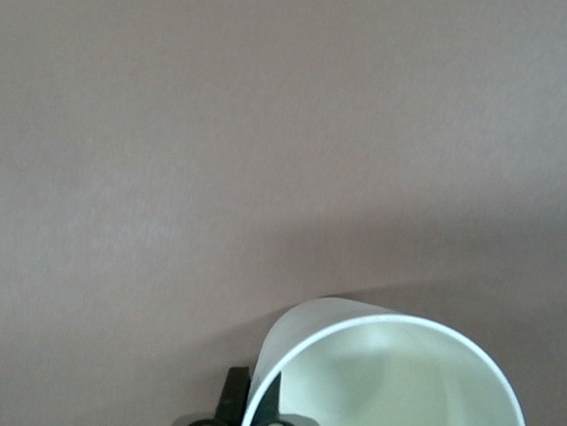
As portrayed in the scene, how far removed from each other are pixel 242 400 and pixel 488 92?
16.4 centimetres

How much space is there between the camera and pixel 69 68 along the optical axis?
0.205m

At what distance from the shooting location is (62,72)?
205mm

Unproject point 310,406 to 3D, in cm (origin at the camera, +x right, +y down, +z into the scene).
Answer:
(1.2, 8.3, 19.6)

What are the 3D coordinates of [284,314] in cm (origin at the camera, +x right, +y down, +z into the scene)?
(0.0, 4.4, 20.0)

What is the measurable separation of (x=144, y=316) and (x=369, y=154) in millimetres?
121

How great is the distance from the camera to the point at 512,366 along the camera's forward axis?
0.654ft

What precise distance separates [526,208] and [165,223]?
0.158 meters

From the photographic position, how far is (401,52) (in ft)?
0.675

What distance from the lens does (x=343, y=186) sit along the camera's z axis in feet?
0.666

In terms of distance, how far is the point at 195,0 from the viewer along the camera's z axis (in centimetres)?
20.7

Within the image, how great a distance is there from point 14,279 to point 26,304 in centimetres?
1.2

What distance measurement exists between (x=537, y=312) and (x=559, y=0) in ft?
0.450

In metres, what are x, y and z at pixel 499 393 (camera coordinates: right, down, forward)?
(0.065, 0.054, 0.137)

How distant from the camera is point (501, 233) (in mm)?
202

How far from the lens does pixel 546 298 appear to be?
0.659 feet

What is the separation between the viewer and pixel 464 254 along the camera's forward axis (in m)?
0.202

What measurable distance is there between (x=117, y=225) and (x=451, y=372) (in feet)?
0.483
